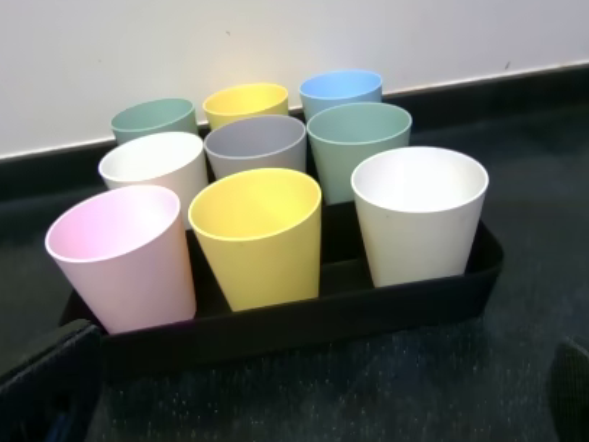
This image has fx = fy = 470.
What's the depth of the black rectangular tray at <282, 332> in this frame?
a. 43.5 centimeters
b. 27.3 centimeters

b

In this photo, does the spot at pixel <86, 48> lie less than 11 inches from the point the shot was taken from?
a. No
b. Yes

a

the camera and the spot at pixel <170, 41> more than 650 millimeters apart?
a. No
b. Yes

a

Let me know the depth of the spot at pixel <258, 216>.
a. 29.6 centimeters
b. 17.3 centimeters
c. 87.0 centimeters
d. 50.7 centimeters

a

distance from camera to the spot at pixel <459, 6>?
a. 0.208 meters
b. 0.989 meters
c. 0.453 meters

c

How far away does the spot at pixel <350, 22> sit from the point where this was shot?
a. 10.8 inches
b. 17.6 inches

b

